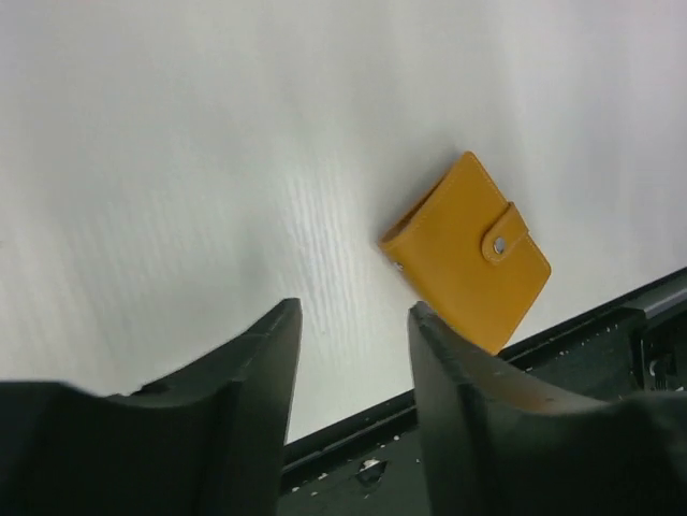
Q: Which has the lower depth value, the spot at pixel [318, 383] or the spot at pixel [46, 370]? Reply in plain English.
A: Closer: the spot at pixel [46, 370]
Q: Find the distance between the spot at pixel [353, 317] and the camera. I need it in cm. Reply in plain English.
A: Maybe 22.5 cm.
Q: Is it the spot at pixel [274, 387] or the spot at pixel [627, 212] that's closer to the camera? Reply in plain English.
A: That would be the spot at pixel [274, 387].
Q: Depth to the spot at pixel [41, 330], please. I need it in cm. Reply in plain English.
A: Around 16.4 cm.
Q: How far is the spot at pixel [41, 330] away from the spot at pixel [165, 363]? I need it in cm. Reply in plain English.
A: About 4.9 cm, straight-line.
